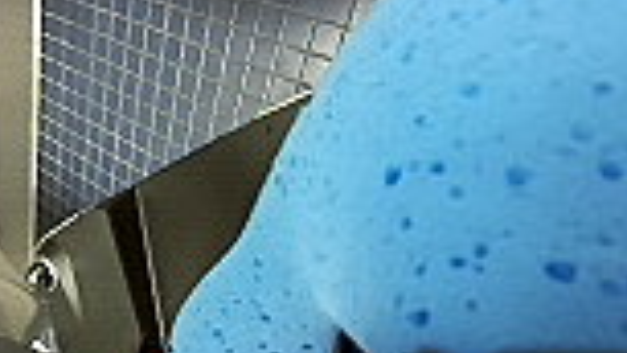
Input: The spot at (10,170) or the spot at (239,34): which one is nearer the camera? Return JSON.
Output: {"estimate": "spot at (239,34)"}
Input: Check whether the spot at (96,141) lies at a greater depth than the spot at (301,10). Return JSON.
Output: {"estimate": true}
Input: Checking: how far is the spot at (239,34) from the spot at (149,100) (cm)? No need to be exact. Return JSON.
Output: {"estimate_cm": 27}
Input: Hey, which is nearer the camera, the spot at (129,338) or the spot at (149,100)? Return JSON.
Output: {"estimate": "spot at (129,338)"}
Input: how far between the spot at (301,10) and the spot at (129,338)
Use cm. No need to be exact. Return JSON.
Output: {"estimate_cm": 55}
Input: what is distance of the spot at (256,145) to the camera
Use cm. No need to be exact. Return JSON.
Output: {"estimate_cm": 33}
